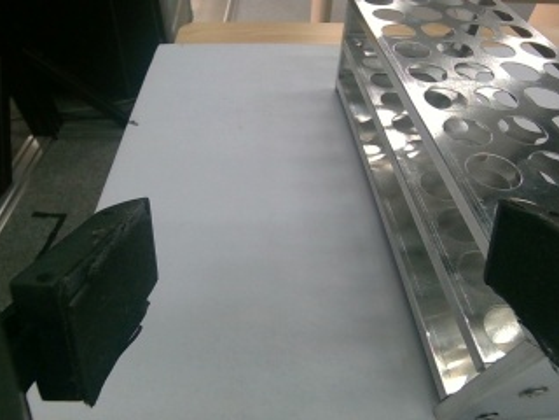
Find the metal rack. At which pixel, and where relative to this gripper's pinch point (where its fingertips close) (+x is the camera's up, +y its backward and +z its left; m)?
[521,132], offset (0.039, -0.038, -0.088)

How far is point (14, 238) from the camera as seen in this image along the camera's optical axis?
1001 mm

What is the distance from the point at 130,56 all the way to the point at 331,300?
4.361ft

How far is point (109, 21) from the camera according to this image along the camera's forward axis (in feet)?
3.811

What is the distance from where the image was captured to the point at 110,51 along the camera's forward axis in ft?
4.005

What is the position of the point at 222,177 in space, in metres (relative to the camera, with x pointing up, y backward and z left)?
(0.020, -0.236, 0.035)

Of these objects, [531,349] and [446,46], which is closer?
[531,349]

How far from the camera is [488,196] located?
0.415 feet

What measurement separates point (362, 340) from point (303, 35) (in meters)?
0.351

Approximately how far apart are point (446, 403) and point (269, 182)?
0.146m

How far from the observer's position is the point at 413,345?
0.549 feet

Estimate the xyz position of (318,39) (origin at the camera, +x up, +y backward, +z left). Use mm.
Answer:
(184, -409, -43)

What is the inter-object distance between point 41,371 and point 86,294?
0.047 ft

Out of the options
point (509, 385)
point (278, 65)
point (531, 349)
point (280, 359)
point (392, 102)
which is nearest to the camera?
point (531, 349)

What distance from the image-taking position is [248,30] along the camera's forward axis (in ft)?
1.386

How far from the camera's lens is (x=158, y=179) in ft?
0.766

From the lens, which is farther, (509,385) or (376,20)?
(376,20)

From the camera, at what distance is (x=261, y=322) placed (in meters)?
0.172
